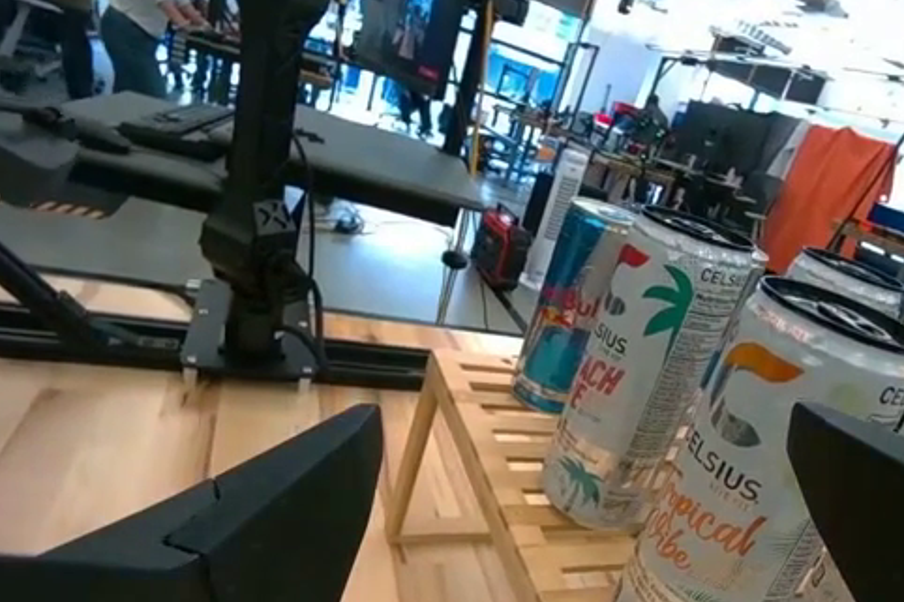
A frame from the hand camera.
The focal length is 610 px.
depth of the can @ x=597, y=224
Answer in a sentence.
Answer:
That's 36.0 cm.
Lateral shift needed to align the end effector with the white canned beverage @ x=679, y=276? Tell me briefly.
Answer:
5.0 cm to the right, approximately.
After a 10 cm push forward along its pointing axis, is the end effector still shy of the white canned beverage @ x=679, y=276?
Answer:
Yes.
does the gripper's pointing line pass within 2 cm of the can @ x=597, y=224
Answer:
No.
